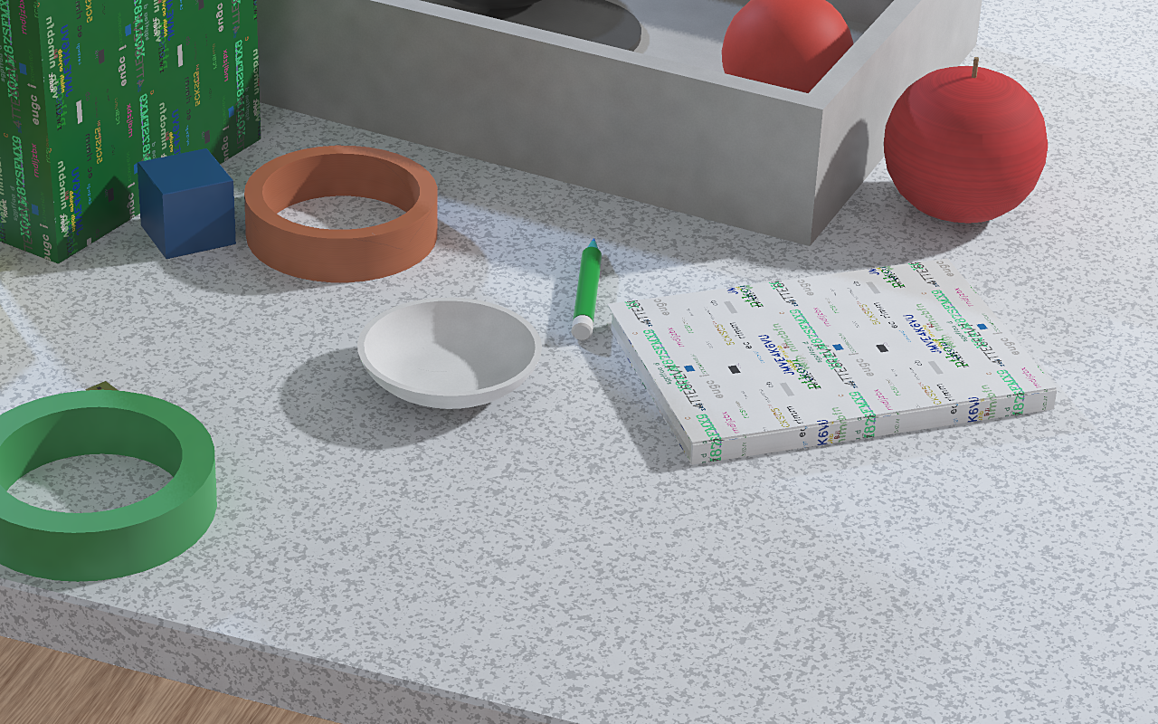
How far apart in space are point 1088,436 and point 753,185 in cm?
22.5

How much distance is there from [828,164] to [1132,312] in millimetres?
162

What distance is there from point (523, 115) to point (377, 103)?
0.09 metres

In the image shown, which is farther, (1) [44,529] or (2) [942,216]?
(2) [942,216]

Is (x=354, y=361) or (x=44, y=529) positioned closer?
(x=44, y=529)

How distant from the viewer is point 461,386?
3.820 feet

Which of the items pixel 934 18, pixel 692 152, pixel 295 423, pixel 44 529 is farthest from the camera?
pixel 934 18

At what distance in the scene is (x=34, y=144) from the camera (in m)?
1.22

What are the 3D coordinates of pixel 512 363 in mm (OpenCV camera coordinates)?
(-30, 1, 1177)

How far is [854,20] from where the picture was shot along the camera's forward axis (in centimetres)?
150.1

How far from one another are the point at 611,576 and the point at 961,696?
0.15 meters

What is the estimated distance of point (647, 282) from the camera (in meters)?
1.25

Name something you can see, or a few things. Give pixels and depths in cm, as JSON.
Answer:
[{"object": "book", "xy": [826, 359], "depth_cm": 118.1}]

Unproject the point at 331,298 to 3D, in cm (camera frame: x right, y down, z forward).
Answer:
(-11.6, -3.0, 123.2)

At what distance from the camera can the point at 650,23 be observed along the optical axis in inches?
58.66

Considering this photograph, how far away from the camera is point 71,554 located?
103.6cm

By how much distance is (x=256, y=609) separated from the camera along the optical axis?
103.2 cm

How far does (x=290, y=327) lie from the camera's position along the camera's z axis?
1209mm
